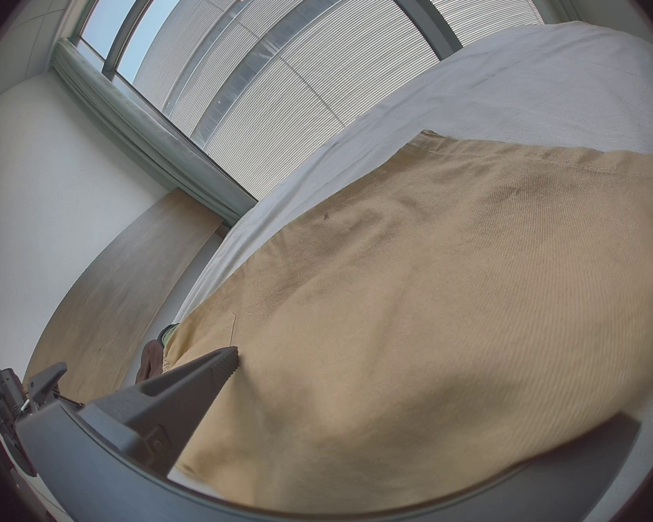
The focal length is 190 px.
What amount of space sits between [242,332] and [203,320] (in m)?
0.121

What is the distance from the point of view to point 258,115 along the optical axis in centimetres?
84.5

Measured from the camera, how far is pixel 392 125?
28.6cm

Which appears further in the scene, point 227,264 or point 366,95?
point 366,95

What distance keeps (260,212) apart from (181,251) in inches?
21.72

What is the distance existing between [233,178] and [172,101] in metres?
0.667

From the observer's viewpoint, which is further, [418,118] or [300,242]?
[418,118]

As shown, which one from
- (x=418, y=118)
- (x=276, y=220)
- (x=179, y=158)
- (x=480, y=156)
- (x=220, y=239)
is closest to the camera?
(x=480, y=156)

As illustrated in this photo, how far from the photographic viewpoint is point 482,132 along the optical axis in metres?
0.116

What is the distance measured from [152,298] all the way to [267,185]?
2.846 feet

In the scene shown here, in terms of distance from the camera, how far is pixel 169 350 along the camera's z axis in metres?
0.228

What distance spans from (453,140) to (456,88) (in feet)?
0.689

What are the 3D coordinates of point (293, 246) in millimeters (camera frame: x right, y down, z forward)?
(-28, -12, 165)

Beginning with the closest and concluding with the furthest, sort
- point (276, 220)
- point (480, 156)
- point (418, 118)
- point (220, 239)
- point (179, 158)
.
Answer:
point (480, 156), point (418, 118), point (276, 220), point (179, 158), point (220, 239)

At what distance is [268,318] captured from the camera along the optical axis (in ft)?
0.419

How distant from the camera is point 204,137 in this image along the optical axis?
0.930m

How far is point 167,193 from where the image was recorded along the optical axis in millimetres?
999

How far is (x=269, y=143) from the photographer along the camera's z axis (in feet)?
3.095

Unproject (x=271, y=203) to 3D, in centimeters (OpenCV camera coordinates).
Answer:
(-19.6, -20.1, 65.9)

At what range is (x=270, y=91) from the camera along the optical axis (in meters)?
0.760

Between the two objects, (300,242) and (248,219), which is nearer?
(300,242)

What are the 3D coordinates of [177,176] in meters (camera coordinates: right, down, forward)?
(-0.900, -0.497, 0.929)

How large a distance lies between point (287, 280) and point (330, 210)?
7.4cm
